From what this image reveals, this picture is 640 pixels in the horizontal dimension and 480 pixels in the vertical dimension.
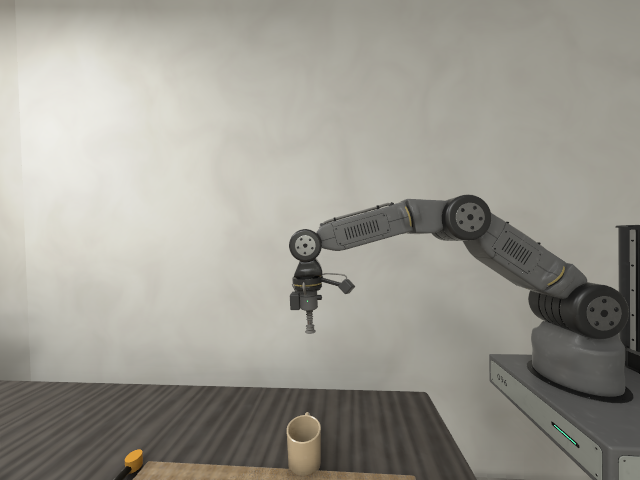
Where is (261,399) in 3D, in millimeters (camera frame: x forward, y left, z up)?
(760, 194, -530)

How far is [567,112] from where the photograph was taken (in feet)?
3.785

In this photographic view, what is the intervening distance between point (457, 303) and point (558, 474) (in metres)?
1.015

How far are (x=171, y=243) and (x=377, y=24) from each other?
1654 millimetres

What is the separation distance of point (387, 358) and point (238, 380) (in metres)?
0.850

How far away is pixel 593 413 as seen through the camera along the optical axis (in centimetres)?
42.4

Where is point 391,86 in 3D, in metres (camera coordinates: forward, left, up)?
(1.217, -0.381, 0.817)

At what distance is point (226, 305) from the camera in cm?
130.6

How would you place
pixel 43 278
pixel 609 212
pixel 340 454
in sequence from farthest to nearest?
pixel 43 278
pixel 609 212
pixel 340 454

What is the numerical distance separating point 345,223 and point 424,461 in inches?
23.30

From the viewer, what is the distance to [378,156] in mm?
1228

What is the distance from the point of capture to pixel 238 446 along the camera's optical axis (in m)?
0.590

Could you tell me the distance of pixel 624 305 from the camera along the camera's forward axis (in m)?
0.469

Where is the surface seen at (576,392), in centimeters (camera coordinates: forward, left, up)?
(47.8, -53.6, -31.8)

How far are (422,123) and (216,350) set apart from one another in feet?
5.556

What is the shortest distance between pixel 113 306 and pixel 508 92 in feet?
8.155

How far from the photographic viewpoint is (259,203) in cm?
128.2

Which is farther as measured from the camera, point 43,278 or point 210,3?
point 43,278

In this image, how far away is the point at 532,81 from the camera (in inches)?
45.83

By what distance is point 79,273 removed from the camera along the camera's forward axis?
1373 millimetres

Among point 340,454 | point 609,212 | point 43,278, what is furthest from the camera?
point 43,278

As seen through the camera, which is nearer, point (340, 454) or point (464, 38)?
point (340, 454)
